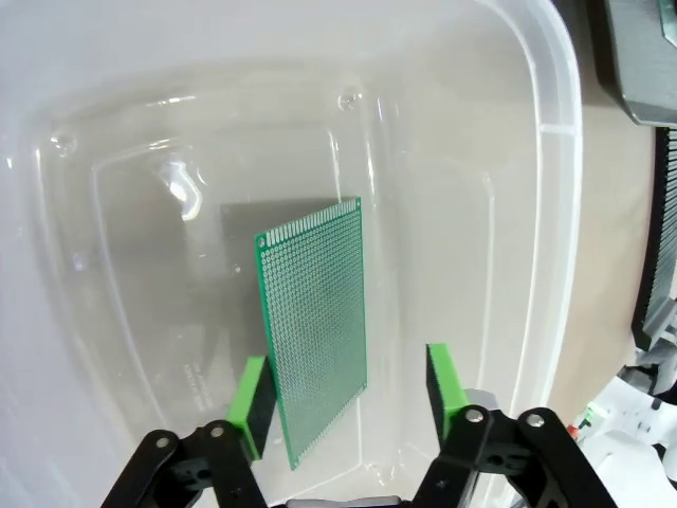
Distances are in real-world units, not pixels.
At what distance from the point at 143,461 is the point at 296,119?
0.490 feet

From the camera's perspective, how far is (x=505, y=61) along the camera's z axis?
4.66 inches

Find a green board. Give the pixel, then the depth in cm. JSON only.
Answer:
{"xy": [313, 316], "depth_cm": 17.1}

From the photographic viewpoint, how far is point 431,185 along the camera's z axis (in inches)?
7.17

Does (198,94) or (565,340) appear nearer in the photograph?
(198,94)

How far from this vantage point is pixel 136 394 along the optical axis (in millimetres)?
165

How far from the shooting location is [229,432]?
99 millimetres

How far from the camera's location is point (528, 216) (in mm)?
139

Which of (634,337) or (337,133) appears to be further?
(634,337)

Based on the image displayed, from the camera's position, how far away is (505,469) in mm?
92

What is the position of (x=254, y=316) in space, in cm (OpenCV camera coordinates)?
(-4.2, 2.8, 18.5)

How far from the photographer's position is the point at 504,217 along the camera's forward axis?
150 mm

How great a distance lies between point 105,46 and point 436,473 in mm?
185

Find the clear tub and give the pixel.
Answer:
[550,212]

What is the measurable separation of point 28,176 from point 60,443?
0.14 m

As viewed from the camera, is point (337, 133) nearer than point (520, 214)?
No

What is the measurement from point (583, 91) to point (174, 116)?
33.5 centimetres

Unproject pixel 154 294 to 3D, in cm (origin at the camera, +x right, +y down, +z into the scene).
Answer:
(-8.3, 1.6, 15.8)

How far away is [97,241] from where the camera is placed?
14.1 centimetres
